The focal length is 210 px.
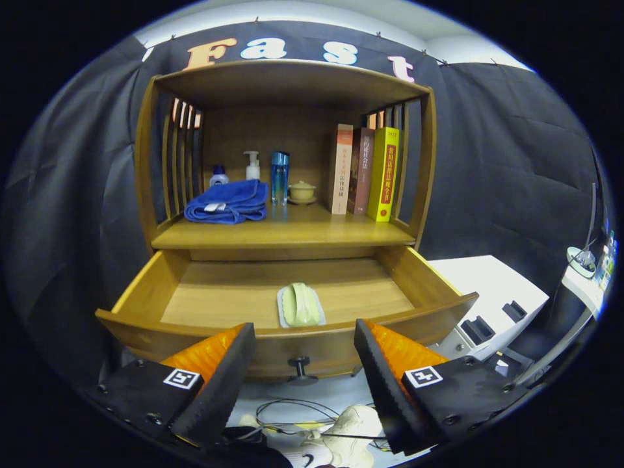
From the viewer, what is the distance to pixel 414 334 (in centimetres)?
23.1

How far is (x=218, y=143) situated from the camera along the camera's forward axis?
0.559 meters

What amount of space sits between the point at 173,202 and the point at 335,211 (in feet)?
1.326

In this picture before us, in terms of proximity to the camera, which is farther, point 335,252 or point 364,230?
point 335,252

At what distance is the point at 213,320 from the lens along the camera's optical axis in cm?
31.0

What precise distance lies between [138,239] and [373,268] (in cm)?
99.9

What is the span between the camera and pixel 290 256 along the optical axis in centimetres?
50.3

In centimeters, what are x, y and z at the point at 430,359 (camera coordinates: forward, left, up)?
(7.6, -6.1, -7.1)

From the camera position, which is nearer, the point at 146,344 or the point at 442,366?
the point at 442,366

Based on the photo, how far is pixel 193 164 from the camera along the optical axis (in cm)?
49.7

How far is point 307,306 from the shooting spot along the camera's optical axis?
318mm

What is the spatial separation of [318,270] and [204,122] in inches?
24.01

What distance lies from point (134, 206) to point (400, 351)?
1054 millimetres

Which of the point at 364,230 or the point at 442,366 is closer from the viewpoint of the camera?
the point at 442,366

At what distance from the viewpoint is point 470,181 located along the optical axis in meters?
0.979

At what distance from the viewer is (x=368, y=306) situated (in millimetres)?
376

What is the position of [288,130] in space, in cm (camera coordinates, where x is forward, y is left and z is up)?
(58.7, 7.0, 37.2)
